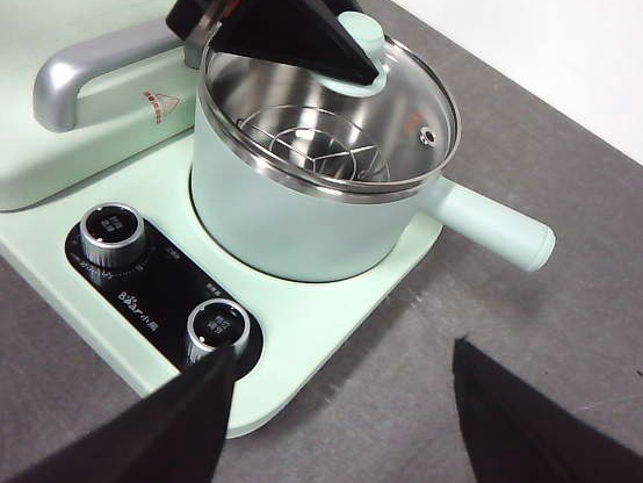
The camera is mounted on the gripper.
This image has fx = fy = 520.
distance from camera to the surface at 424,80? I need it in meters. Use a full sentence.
In camera coordinates, the surface at 424,80 has a depth of 0.339 m.
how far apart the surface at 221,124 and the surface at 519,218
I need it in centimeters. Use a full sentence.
A straight line from the surface at 221,124 to the surface at 519,218 would be 18.6 cm long.
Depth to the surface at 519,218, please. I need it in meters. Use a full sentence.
The range from the camera to the surface at 519,218 is 0.319 m.
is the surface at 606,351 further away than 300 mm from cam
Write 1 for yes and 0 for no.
1
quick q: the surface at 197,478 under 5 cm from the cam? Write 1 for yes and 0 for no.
0
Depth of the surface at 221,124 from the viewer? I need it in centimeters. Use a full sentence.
Measured from the camera, the surface at 221,124 is 27.3 cm away.
